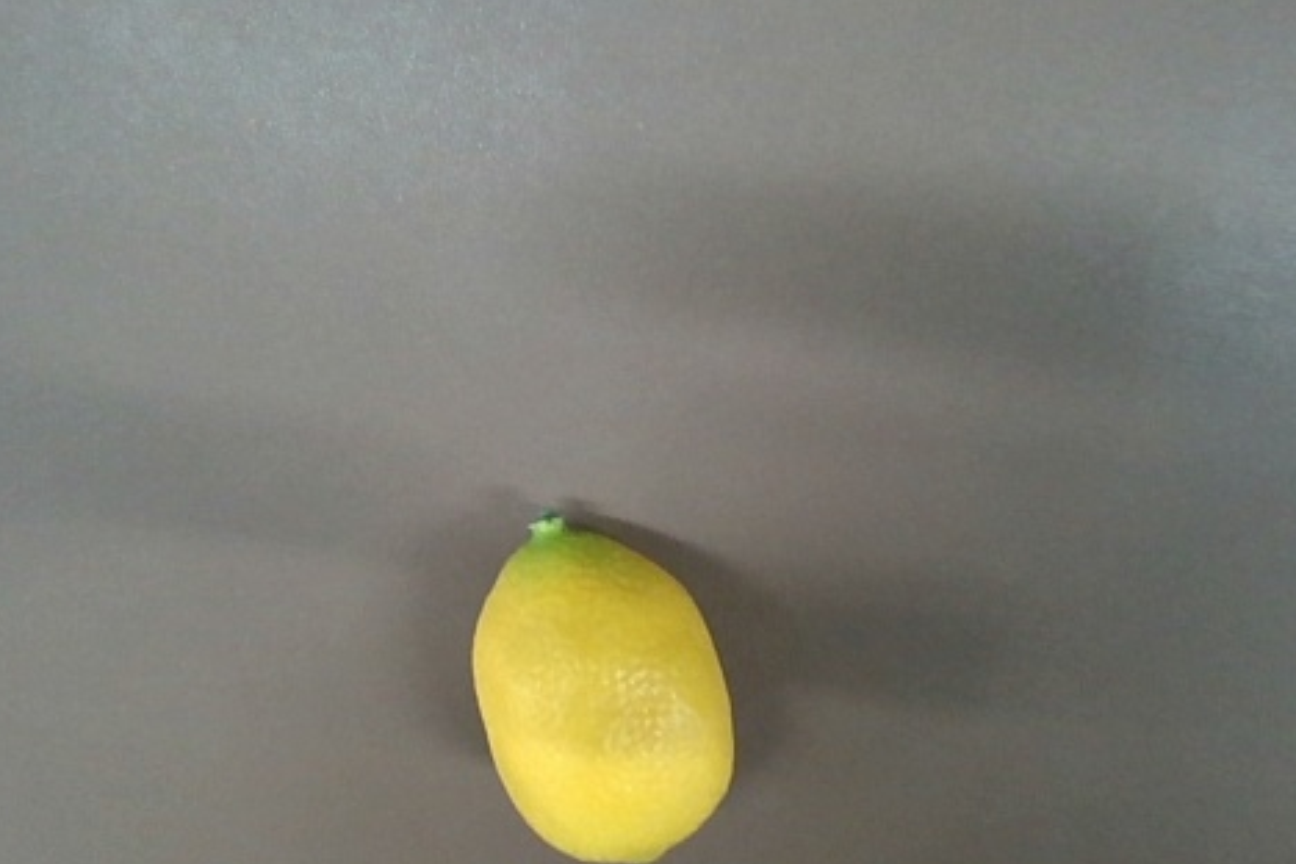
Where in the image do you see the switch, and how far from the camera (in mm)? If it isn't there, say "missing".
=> missing
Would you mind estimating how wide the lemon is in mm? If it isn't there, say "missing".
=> 61 millimeters
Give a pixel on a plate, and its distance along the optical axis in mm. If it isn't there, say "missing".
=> missing
